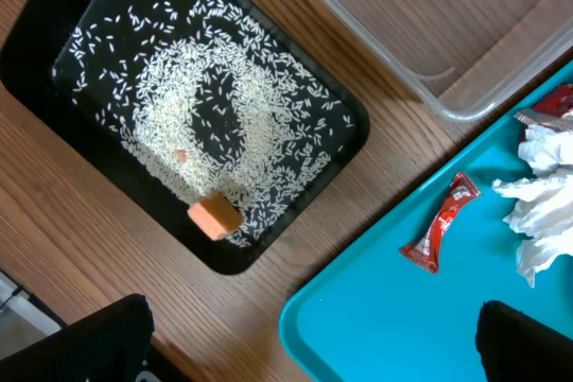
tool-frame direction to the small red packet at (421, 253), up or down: down
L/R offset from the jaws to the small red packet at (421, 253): right by 9 cm
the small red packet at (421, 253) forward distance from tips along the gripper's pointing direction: 17 cm
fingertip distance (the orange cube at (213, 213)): 21 cm
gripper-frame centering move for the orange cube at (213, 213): left by 8 cm; down by 7 cm
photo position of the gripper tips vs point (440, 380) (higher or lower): higher
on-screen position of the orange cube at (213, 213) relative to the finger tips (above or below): above
